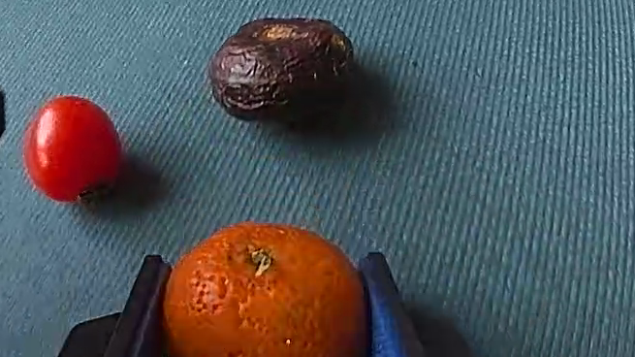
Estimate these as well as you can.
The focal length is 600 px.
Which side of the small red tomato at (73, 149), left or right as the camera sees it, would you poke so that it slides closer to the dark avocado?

Left

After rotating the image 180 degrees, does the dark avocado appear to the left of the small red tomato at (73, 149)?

Yes

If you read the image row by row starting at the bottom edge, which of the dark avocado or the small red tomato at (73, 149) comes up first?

The small red tomato

